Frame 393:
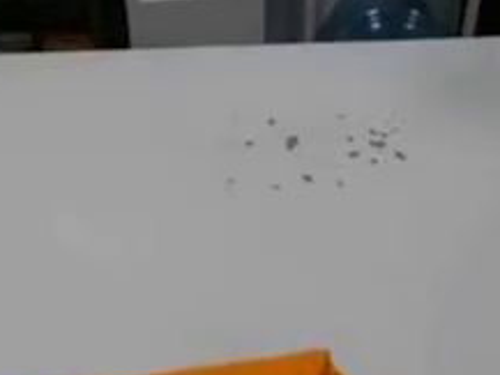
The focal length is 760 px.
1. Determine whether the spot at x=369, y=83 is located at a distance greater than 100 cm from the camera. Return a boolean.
false
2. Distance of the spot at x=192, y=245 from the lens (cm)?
43.8 cm
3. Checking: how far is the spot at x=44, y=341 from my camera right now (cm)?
37.6 cm
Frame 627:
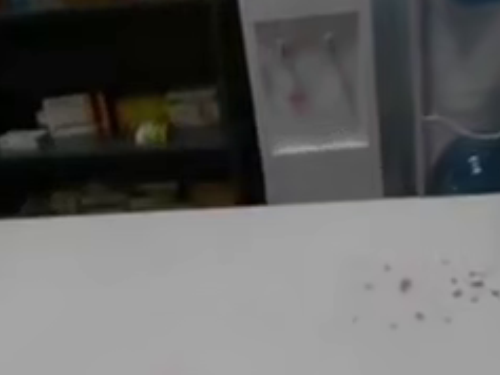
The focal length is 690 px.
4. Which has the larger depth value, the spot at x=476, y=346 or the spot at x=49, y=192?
the spot at x=49, y=192
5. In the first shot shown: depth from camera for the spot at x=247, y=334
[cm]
37.9 cm
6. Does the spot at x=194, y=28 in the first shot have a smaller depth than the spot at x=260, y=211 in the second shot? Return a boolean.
false
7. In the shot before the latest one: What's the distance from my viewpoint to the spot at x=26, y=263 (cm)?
42.6 cm
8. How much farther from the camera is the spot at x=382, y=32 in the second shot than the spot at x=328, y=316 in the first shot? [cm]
153.5 cm
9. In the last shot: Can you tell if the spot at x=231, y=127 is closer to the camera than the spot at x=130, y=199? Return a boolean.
true
